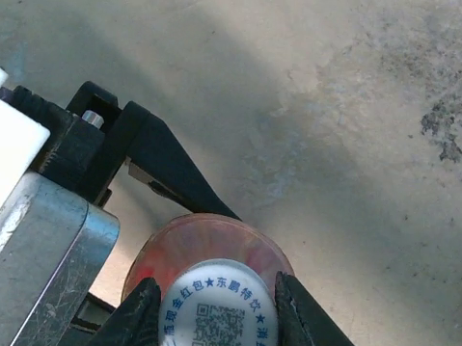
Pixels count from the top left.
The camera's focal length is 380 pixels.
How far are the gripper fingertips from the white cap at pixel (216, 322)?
0.008m

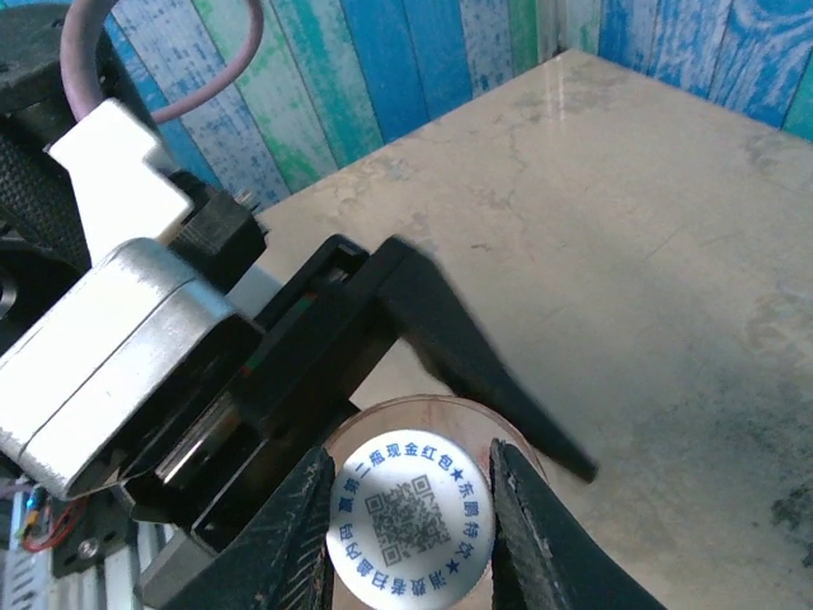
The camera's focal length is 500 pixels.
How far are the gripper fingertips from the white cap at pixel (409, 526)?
0.019m

